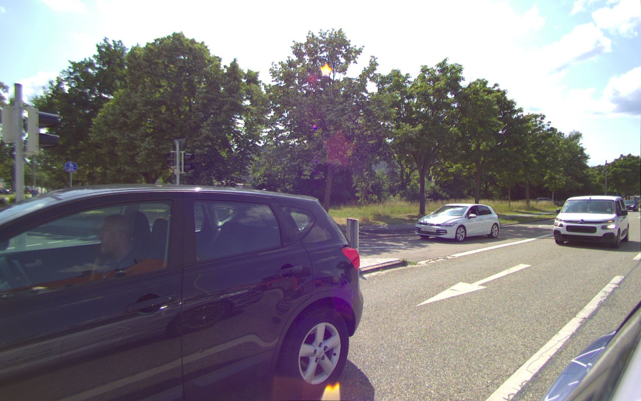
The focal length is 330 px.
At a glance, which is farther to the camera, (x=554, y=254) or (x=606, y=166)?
(x=606, y=166)

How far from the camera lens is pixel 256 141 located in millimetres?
21791

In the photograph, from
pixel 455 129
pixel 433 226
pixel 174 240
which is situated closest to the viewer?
pixel 174 240

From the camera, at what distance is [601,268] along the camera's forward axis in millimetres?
7438

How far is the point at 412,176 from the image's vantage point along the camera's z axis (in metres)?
61.1

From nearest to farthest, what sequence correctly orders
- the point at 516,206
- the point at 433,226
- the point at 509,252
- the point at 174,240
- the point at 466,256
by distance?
the point at 174,240 < the point at 466,256 < the point at 509,252 < the point at 433,226 < the point at 516,206

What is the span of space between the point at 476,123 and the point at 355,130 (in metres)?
11.9

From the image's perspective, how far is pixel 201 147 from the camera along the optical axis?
61.2 feet

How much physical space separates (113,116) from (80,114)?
1462cm

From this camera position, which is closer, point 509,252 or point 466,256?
point 466,256

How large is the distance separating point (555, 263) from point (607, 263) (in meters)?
1.29

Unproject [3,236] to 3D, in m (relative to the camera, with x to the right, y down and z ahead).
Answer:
(-1.36, 0.16, 1.45)

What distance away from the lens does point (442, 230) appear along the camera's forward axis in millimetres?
12454

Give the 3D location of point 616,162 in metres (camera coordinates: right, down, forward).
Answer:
(70.84, -7.70, 78.29)

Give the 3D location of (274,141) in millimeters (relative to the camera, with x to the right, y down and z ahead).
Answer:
(-2139, -2710, 16916)

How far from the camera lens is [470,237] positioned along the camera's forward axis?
45.7 ft

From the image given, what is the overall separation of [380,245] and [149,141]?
14795 mm

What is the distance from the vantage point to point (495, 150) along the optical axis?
2986 cm

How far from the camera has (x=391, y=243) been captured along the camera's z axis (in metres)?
11.8

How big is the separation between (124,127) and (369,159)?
1561cm

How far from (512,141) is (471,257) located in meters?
25.4

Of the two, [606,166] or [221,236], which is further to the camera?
[606,166]

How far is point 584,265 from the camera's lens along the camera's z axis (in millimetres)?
7740
